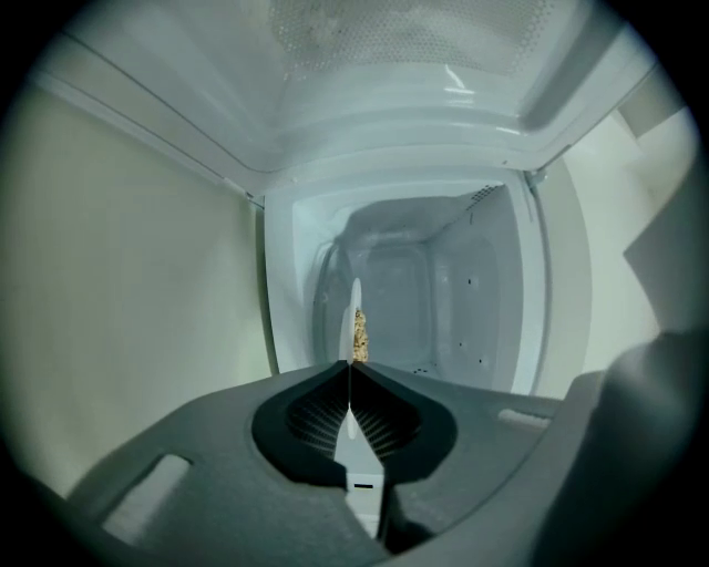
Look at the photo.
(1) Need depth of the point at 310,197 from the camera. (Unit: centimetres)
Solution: approximately 12.3 centimetres
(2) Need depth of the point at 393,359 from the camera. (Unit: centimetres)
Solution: approximately 35.3 centimetres
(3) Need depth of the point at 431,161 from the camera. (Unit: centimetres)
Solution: approximately 9.1 centimetres
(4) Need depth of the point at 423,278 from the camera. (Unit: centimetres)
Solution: approximately 34.4 centimetres
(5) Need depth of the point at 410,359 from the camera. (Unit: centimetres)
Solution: approximately 34.5 centimetres
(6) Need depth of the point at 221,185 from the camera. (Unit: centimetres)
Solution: approximately 9.8 centimetres
